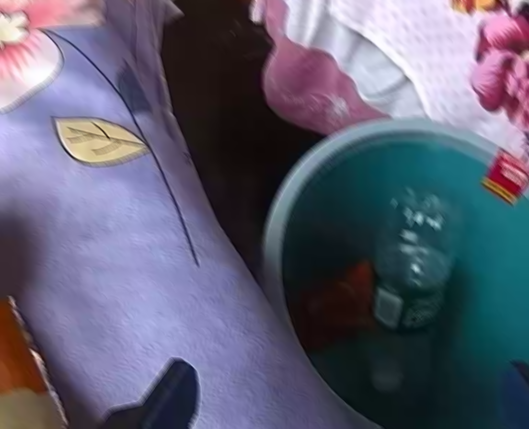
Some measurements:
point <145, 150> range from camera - 21 centimetres
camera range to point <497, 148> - 30 centimetres
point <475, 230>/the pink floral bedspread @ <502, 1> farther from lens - Point <475, 230>
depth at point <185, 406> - 10 centimetres
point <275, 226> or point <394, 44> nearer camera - Point <275, 226>
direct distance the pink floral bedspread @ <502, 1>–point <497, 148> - 13 centimetres
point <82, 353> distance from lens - 16 centimetres
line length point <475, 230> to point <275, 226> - 20 centimetres
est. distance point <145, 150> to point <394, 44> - 31 centimetres
